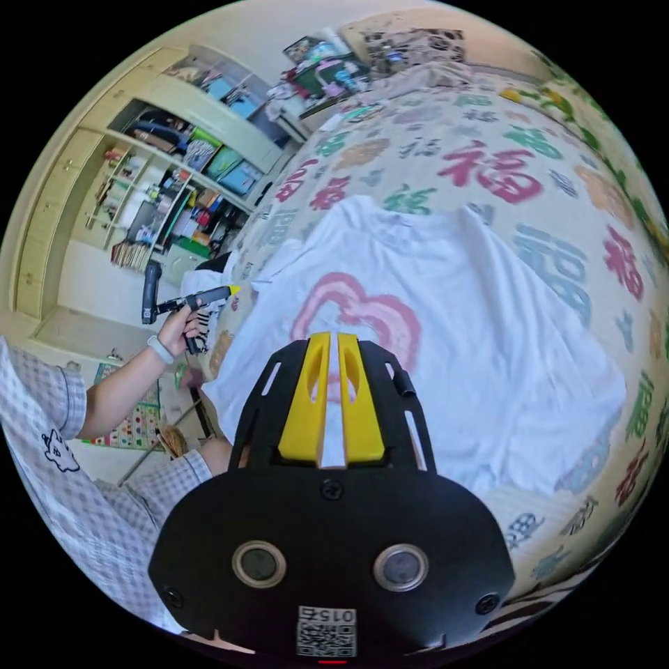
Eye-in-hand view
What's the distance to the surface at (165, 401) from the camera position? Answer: 158.5 centimetres
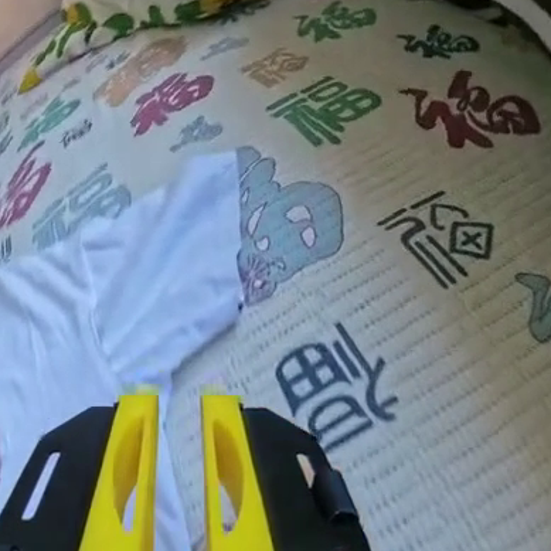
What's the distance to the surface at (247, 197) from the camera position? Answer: 37.8 centimetres
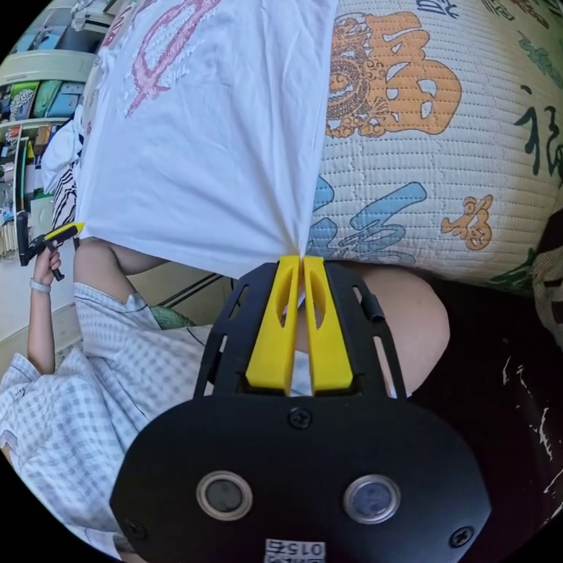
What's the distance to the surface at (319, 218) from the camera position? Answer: 21.0 centimetres
